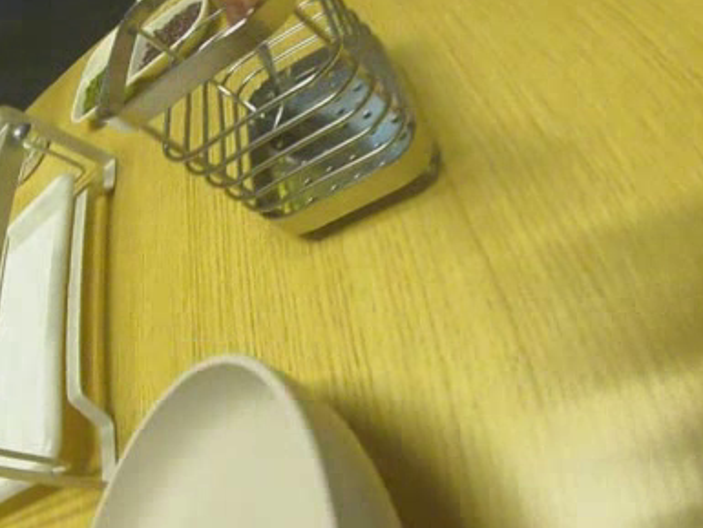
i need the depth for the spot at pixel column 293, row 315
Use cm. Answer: Around 23.0 centimetres.
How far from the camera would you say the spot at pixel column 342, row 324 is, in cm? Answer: Around 21.3 centimetres.
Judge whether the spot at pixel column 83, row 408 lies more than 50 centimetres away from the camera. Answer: Nope.
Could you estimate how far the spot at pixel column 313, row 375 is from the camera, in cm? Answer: Around 21.0 centimetres.
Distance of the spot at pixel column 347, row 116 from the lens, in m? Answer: Around 0.212 metres.
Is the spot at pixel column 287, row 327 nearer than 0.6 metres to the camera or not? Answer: Yep.
